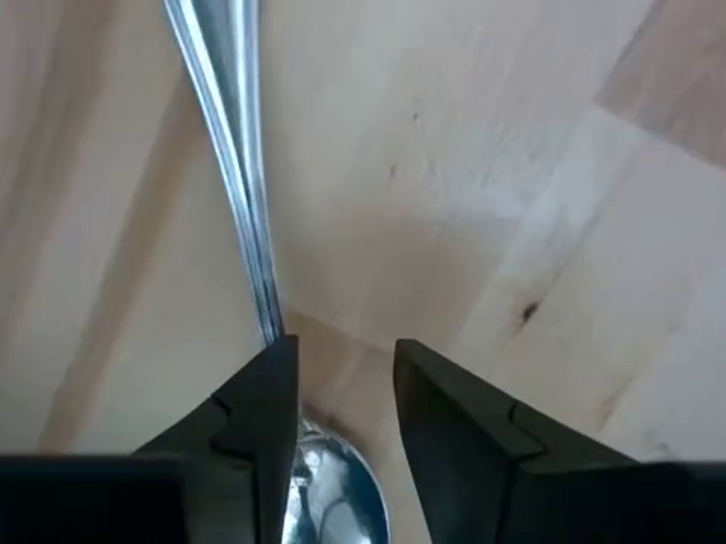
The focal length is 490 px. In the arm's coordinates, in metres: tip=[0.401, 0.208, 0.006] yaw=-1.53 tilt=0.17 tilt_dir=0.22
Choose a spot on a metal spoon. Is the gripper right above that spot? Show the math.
Metal spoon: pixel (335, 505)
Spot straight below the gripper: (345, 335)
Error right in the image ≈ -0.002 m
Error up in the image ≈ -0.045 m
Image right, in the arm's axes = (cos(yaw), sin(yaw)) = (cos(-1.53), sin(-1.53)) = (0.041, -0.999)
Image up, in the arm's axes = (-sin(yaw), cos(yaw)) = (0.999, 0.041)
Move = error right * image right + error up * image up = -0.002 * (0.041, -0.999) + (-0.045) * (0.999, 0.041) = (-0.045, 0.000) m
Target = tip + move = (0.401, 0.208) + (-0.045, 0.000) = (0.356, 0.208) m
Length of the move = sqrt((-0.045)^2 + 0.000^2) = 0.045 m
Lined up (within 0.02 m)? 0.045 >= 0.02, so no
